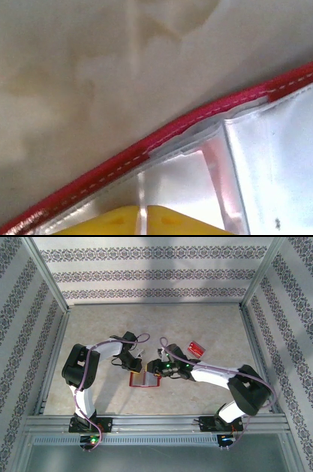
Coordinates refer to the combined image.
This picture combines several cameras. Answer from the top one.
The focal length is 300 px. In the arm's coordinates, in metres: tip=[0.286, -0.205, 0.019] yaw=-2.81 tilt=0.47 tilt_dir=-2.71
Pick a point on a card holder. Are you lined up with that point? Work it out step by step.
Card holder: at (310, 147)
Spot straight below the gripper: (135, 209)
Error right in the image ≈ 0.079 m
Error up in the image ≈ 0.006 m
Image right, in the arm's axes = (cos(yaw), sin(yaw)) = (cos(-2.81), sin(-2.81)) = (-0.946, -0.326)
Image up, in the arm's axes = (-sin(yaw), cos(yaw)) = (0.326, -0.946)
Move = error right * image right + error up * image up = 0.079 * (-0.946, -0.326) + 0.006 * (0.326, -0.946) = (-0.073, -0.031) m
Goal = tip + move = (0.286, -0.205) + (-0.073, -0.031) = (0.213, -0.236) m
Length of the move = sqrt((-0.073)^2 + (-0.031)^2) = 0.079 m
Lined up (within 0.02 m)? 0.079 >= 0.02, so no
